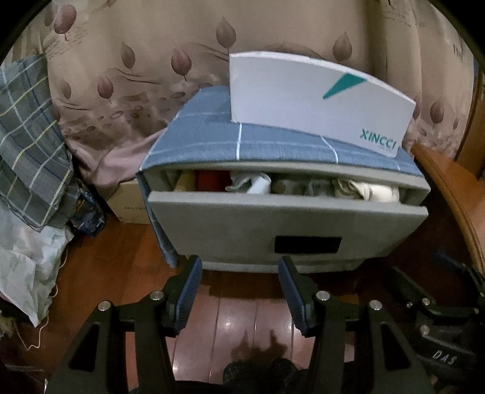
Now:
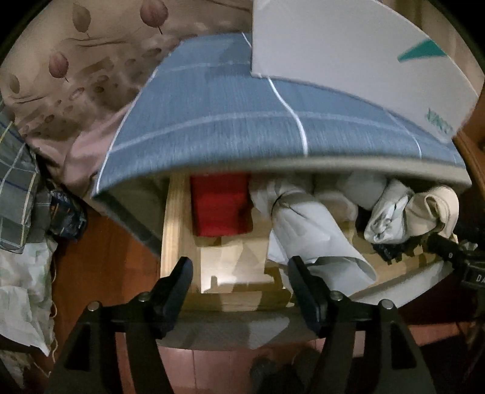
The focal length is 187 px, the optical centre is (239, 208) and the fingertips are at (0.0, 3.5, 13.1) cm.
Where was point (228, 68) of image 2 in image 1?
[220, 117]
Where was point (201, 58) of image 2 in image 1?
[208, 107]
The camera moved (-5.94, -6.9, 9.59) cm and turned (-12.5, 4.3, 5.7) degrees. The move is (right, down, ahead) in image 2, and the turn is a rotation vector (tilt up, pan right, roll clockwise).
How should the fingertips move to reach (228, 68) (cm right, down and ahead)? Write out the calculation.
Match in image 1: (220, 117)
Lens distortion: too large to triangulate
Estimated depth: about 14.7 cm
Right of the camera: about -1.1 cm
Down from the camera: about -13.9 cm
From the fingertips = (right, down, depth) - fingertips = (-1.1, -13.9, 14.7) - (0.0, 3.5, 13.1) = (-1.1, -17.4, 1.6) cm
Would closing now pinch that exact spot? no
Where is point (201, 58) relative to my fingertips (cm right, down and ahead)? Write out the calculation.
Match in image 1: (208, 107)
Lens distortion: large, but it has little effect on this depth
Corrected for the turn = (208, 107) rotated by (12.5, -4.3, -5.7) degrees = (173, 49)
Shift in x = 173 - 201 = -28 px
Pixels from centre = 173 - 239 = -66 px
Depth = (focal length * move right - pixels from centre * move ahead) / shift = (187 * (-5.94) - (-66) * 9.59) / (-28) = (-1110.78 - (-632.94)) / (-28) = -477.84 / (-28) = 17.1 cm
Right of the camera: about -4.6 cm
Down from the camera: about -18.6 cm
From the fingertips = (right, down, depth) - fingertips = (-4.6, -18.6, 17.1) - (0.0, 3.5, 13.1) = (-4.6, -22.1, 4.0) cm
Would closing now pinch that exact spot? no
